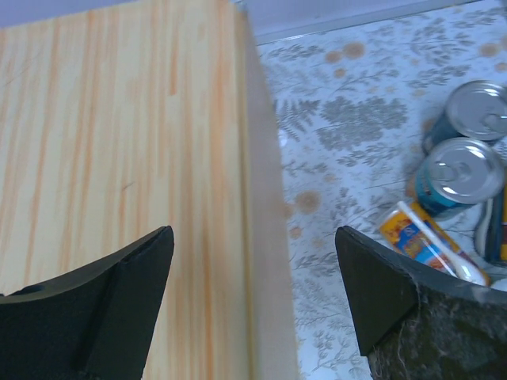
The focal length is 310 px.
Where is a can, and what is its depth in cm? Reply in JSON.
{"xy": [462, 174], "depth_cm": 37.3}
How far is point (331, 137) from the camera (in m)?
0.534
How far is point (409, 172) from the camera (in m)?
0.491
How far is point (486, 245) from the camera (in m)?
0.429
